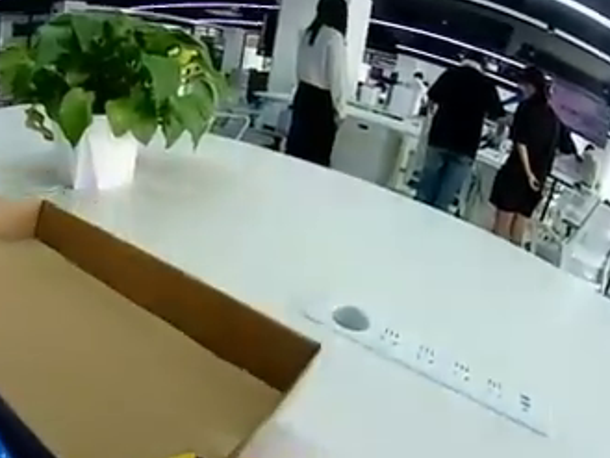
The spot at pixel column 186, row 17 sits 220.3 inches from the camera.
Looking at the spot at pixel column 269, row 254 and the spot at pixel column 419, row 182, the one further back is the spot at pixel column 419, row 182.
In camera coordinates, the spot at pixel column 180, row 225 has a depth of 19.9 inches.
The distance between the lens and the spot at pixel column 436, row 362 is 14.2 inches.
The distance between the lens and the spot at pixel column 514, row 375 is 14.7 inches.
The range from the camera to the spot at pixel column 425, row 338 is 15.6 inches.
A straight line from the spot at pixel column 436, row 362 to the spot at pixel column 186, row 17 would be 262.6 inches long.
